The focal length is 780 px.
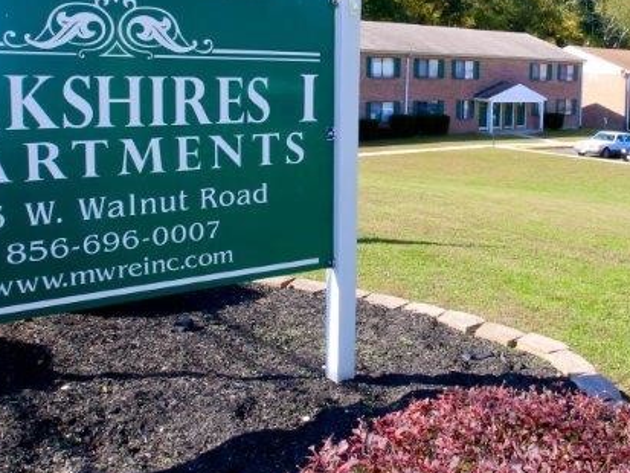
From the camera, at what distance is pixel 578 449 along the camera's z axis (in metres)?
2.54

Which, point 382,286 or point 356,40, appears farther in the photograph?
point 382,286

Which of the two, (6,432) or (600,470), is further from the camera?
(6,432)

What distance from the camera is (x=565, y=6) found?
69281 mm

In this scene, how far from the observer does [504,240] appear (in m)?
10.7

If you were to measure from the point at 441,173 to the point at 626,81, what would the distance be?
1137 inches

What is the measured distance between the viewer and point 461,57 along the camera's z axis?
41454 mm

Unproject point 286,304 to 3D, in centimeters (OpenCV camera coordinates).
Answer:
(-19, 51, 645)

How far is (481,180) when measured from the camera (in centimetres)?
2437

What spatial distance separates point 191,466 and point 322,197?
1.68m

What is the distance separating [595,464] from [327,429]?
1947 mm

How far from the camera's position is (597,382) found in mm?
4786

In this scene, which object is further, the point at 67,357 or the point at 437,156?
the point at 437,156

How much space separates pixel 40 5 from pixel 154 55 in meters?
0.56

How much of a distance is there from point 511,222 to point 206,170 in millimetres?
9223

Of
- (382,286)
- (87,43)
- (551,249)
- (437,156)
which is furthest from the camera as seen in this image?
(437,156)

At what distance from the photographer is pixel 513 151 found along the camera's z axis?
31660 mm

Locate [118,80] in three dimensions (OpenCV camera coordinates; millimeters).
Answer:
(-951, -790, 4055)

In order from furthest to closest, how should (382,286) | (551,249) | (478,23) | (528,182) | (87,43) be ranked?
1. (478,23)
2. (528,182)
3. (551,249)
4. (382,286)
5. (87,43)

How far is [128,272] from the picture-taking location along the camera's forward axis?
4.31 metres

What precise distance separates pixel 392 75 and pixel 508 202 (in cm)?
2392

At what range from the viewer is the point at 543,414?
9.27 ft

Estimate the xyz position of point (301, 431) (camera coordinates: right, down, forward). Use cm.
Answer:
(-4, 96, 419)
